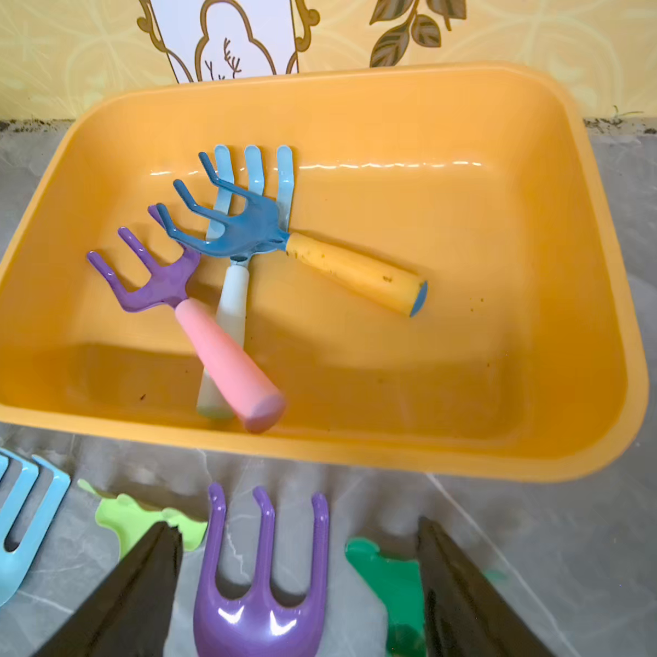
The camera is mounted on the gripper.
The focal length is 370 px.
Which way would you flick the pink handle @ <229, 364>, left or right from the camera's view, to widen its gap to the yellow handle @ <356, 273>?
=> Left.
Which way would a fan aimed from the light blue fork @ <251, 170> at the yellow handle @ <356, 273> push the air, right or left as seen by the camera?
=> Right.
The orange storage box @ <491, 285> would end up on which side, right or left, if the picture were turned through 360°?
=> Right.
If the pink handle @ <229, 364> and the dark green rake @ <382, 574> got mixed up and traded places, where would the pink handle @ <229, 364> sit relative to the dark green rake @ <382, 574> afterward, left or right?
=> Right.
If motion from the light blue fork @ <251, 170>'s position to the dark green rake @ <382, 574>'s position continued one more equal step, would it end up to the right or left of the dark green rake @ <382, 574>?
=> Right.
